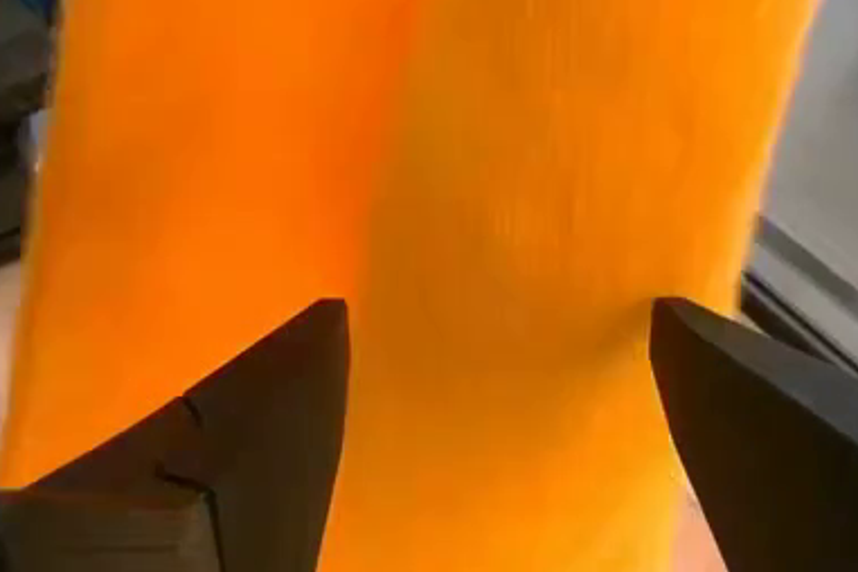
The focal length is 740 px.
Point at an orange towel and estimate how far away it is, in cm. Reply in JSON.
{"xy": [440, 14], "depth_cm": 10.7}
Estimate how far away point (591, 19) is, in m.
0.105
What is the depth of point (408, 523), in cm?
12.2
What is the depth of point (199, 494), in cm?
5.5
